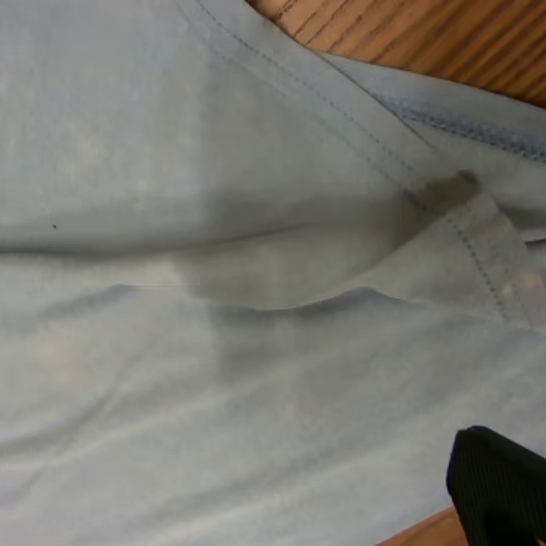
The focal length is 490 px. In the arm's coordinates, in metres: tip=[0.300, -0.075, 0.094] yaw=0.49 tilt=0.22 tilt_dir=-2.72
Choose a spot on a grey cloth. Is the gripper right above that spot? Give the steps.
Grey cloth: pixel (158, 241)
Going straight down, the gripper lands at: (278, 261)
Gap right in the picture ≈ -0.048 m
Gap up in the picture ≈ 0.002 m
Picture right, in the arm's axes = (cos(yaw), sin(yaw)) = (cos(0.49), sin(0.49)) = (0.882, 0.471)
Picture up, in the arm's axes = (-sin(yaw), cos(yaw)) = (-0.471, 0.882)
Move = gap right × picture right + gap up × picture up = -0.048 × (0.882, 0.471) + 0.002 × (-0.471, 0.882) = (-0.043, -0.021) m
New position = tip + move = (0.300, -0.075) + (-0.043, -0.021) = (0.257, -0.096) m
Distance to move = √((-0.043)² + (-0.021)²) = 0.048 m
Lined up (within 0.02 m)? 0.048 ≥ 0.02, so no
